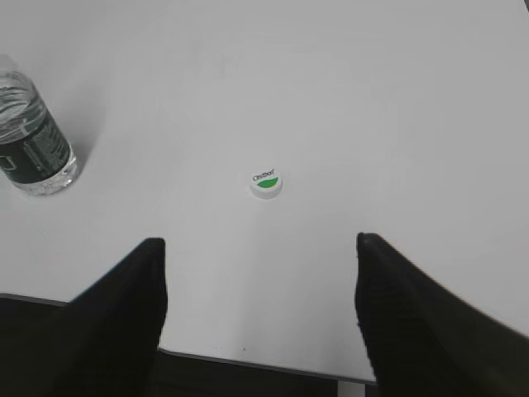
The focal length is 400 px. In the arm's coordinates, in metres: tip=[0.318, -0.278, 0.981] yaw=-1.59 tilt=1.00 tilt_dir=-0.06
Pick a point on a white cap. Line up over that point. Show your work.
White cap: pixel (267, 181)
Where the gripper would land: (240, 376)
Error right in the image ≈ 0.022 m
Error up in the image ≈ 0.161 m
Image right, in the arm's axes = (cos(yaw), sin(yaw)) = (cos(-1.59), sin(-1.59)) = (-0.019, -1.000)
Image up, in the arm's axes = (-sin(yaw), cos(yaw)) = (1.000, -0.019)
Move = error right × image right + error up × image up = 0.022 × (-0.019, -1.000) + 0.161 × (1.000, -0.019) = (0.161, -0.025) m
Target = tip + move = (0.318, -0.278) + (0.161, -0.025) = (0.479, -0.303) m
Length of the move = √(0.161² + (-0.025)²) = 0.163 m
Already lined up (within 0.02 m)? 0.163 ≥ 0.02, so no
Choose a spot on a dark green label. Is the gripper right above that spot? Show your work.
Dark green label: pixel (31, 159)
Where the gripper would land: (240, 376)
Error right in the image ≈ -0.171 m
Error up in the image ≈ 0.154 m
Image right, in the arm's axes = (cos(yaw), sin(yaw)) = (cos(-1.59), sin(-1.59)) = (-0.019, -1.000)
Image up, in the arm's axes = (-sin(yaw), cos(yaw)) = (1.000, -0.019)
Move = error right × image right + error up × image up = -0.171 × (-0.019, -1.000) + 0.154 × (1.000, -0.019) = (0.157, 0.168) m
Target = tip + move = (0.318, -0.278) + (0.157, 0.168) = (0.475, -0.110) m
Length of the move = √(0.157² + 0.168²) = 0.230 m
Lined up (within 0.02 m)? 0.230 ≥ 0.02, so no
